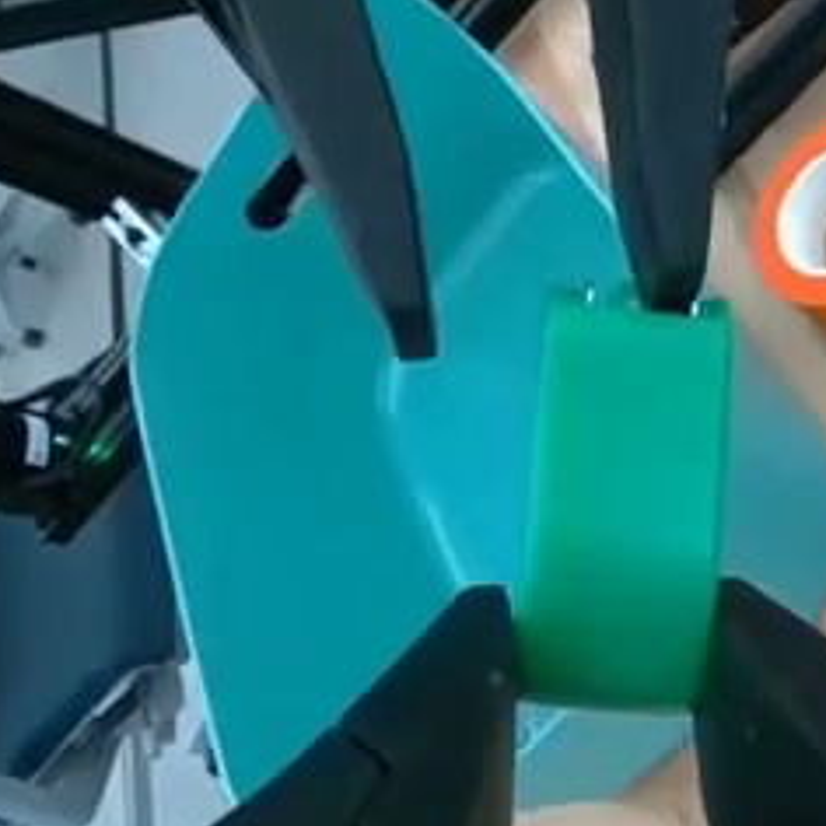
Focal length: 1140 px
Input: If the arm reached for the image centre instead of the green tape roll at (635, 386), which way would it need to shift to reach the green tape roll at (635, 386), right or left?
Output: Right
Input: Which half of the picture (left or right) would you mask so that the green tape roll at (635, 386) disappears?
Output: Right
